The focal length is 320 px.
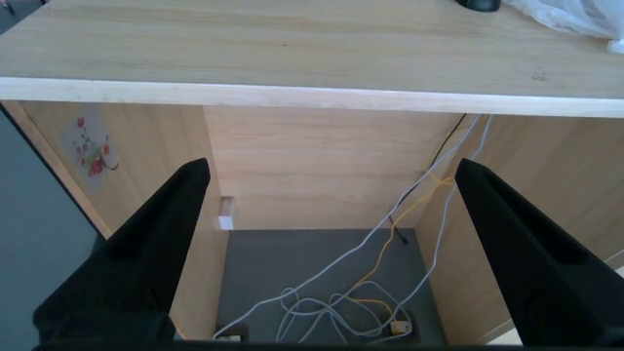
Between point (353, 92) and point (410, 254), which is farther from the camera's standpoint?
point (410, 254)

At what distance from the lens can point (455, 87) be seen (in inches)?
9.57

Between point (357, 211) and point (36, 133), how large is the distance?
40.30 inches

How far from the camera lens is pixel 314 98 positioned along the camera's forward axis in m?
0.226

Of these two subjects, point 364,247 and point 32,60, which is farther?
point 364,247

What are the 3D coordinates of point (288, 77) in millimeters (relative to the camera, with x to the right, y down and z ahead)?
(-16, -73, 232)

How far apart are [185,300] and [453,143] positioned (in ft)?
2.715

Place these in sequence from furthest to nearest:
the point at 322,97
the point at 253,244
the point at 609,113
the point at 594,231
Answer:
the point at 253,244
the point at 594,231
the point at 609,113
the point at 322,97

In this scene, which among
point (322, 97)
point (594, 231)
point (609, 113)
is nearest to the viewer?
point (322, 97)

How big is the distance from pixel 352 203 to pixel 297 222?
225 millimetres

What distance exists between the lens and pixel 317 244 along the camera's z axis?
1234mm

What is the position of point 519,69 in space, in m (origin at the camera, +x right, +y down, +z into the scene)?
(0.181, -0.096, 0.280)

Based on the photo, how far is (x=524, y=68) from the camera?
281mm

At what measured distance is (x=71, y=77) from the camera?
21.7 centimetres

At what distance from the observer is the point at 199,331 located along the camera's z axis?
83.4cm

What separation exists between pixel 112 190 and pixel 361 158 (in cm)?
73.0

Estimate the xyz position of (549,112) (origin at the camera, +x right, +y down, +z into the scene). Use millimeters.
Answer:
(185, -52, 250)

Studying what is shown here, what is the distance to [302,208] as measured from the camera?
116.8 centimetres

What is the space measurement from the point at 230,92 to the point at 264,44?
0.241 ft

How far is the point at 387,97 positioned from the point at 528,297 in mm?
168

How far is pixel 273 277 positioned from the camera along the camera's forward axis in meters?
1.141

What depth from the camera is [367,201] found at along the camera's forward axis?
116.2cm

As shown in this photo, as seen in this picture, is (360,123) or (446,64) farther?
(360,123)
